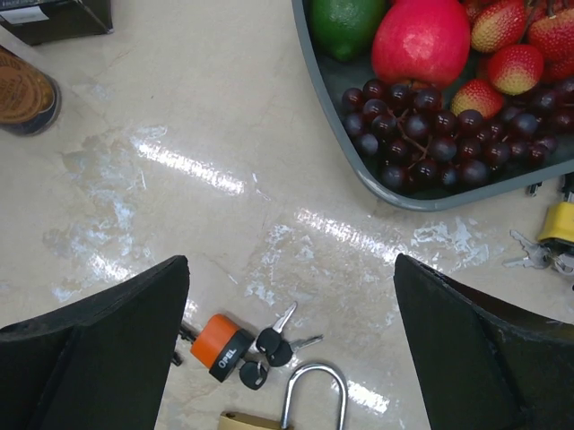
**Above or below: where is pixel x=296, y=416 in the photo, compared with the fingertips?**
below

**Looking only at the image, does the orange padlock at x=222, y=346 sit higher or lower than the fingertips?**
lower

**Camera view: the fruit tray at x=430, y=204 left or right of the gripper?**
right

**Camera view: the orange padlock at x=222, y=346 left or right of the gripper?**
left

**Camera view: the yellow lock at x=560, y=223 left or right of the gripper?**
right

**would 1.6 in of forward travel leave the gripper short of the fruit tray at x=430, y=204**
yes

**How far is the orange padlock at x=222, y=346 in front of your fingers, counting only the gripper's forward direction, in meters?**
0.029 m

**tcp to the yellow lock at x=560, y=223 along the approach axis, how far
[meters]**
0.101 m

